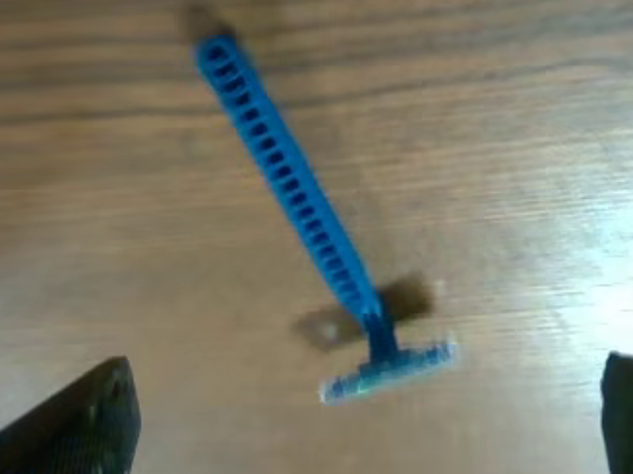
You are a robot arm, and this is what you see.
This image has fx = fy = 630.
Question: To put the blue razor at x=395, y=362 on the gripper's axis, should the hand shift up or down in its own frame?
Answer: down

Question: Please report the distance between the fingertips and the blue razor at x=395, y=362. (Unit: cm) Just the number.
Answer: 9.8

